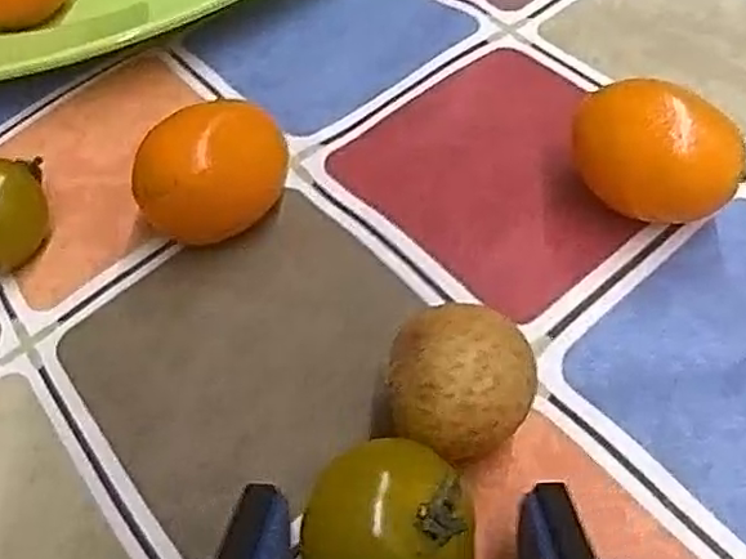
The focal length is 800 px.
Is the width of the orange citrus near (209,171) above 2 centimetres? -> Yes
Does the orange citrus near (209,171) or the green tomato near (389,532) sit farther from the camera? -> The orange citrus
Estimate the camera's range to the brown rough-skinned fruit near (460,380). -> Approx. 12.4 centimetres
